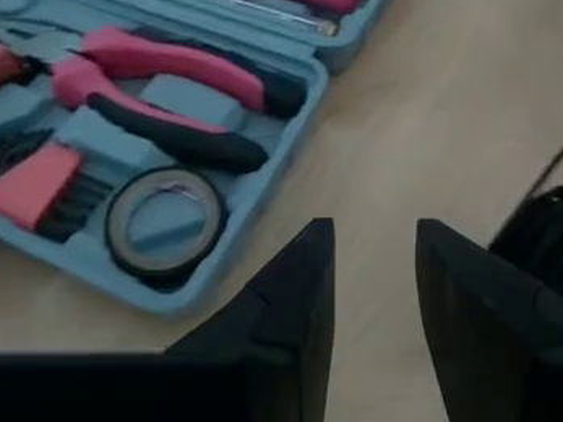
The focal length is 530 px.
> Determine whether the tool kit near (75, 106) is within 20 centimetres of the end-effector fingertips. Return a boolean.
true
